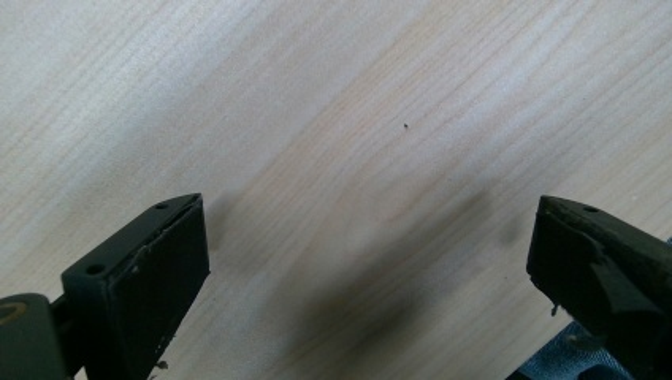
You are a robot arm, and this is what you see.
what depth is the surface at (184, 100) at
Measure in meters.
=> About 0.099m.
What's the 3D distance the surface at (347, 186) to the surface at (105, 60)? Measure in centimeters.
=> About 7.8cm.
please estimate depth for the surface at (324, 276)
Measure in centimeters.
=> About 11.0cm.
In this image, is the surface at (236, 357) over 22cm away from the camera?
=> No.
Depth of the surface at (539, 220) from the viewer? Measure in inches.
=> About 3.3in.
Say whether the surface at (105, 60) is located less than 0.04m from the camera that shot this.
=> No.
